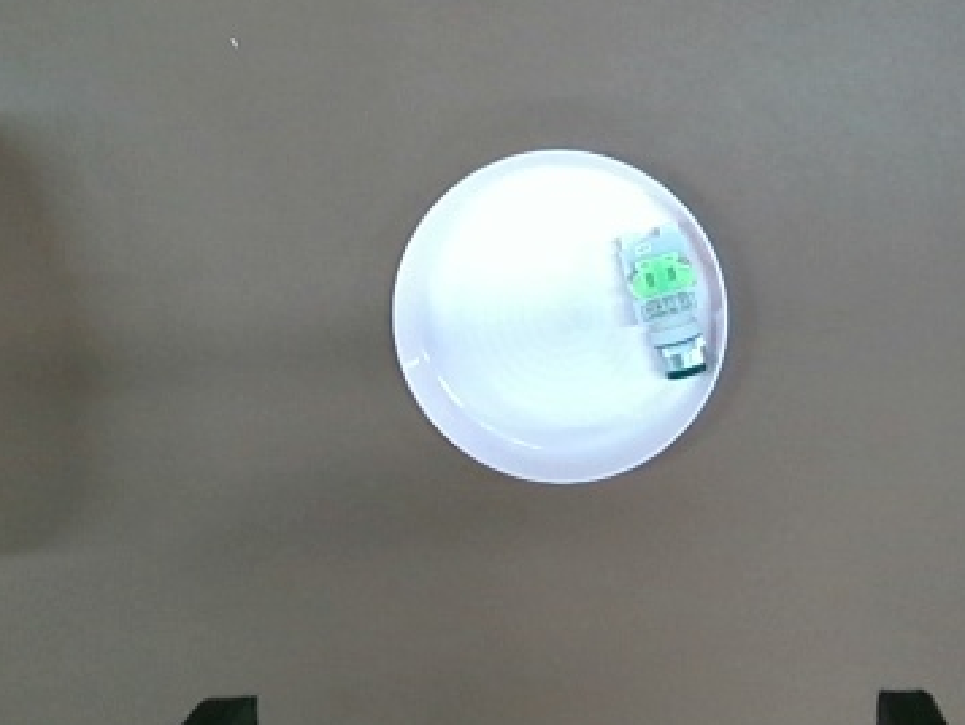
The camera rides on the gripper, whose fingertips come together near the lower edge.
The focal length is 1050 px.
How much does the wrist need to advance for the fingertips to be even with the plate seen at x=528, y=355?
About 17.0 inches along the axis.
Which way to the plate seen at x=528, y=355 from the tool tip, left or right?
The plate seen at x=528, y=355? left.
